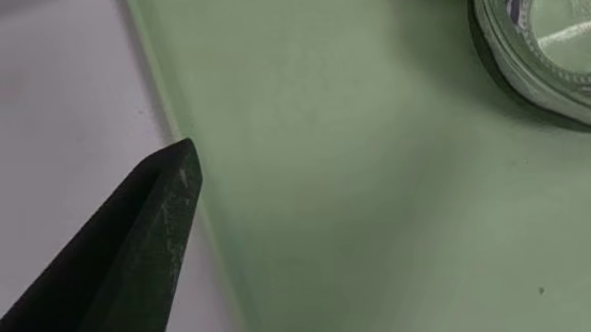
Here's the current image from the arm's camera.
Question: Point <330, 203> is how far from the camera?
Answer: Around 21.4 cm.

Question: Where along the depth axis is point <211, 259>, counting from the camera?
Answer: Around 22.0 cm.

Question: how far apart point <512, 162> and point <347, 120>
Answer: Around 5.3 cm.

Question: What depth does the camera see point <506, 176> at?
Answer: Around 20.7 cm.

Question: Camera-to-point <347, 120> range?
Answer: Around 21.6 cm.

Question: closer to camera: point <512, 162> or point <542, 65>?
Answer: Point <542, 65>.

